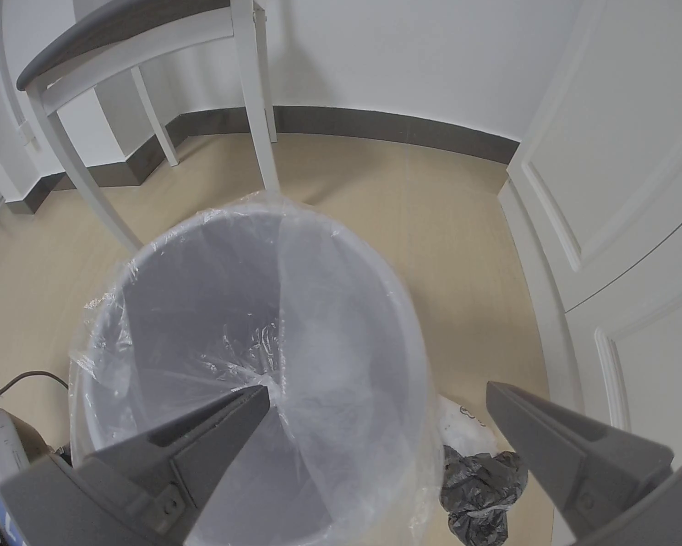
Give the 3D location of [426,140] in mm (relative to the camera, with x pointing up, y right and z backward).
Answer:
(434, 269, -675)

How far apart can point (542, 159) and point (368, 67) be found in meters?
0.507

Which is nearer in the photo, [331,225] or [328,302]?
[331,225]

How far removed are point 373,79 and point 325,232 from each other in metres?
0.647

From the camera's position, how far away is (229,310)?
0.222 m

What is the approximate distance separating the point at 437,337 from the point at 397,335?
0.913 ft

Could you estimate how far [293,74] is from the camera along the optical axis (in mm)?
564

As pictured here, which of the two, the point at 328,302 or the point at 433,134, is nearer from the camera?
the point at 328,302

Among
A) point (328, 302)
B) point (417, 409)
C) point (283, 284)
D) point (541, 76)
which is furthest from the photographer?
point (541, 76)

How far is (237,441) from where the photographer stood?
7.0 cm

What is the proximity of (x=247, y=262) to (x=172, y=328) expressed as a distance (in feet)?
0.284

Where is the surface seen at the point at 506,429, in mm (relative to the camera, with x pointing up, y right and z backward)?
(-60, 61, -66)

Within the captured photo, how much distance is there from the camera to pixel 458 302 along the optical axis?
0.398m

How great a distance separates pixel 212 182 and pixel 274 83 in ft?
1.138

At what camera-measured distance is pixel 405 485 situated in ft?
0.279

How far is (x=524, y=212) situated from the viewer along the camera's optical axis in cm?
43.1

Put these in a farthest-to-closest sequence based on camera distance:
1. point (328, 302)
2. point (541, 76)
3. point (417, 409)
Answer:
point (541, 76) > point (328, 302) > point (417, 409)

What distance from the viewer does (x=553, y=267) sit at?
320mm

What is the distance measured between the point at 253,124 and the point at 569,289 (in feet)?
1.831

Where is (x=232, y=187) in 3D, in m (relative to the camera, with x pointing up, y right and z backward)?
(0.214, -0.281, -0.567)

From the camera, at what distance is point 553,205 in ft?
1.078

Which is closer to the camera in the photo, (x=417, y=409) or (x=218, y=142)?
(x=417, y=409)

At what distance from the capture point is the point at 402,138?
27.08 inches
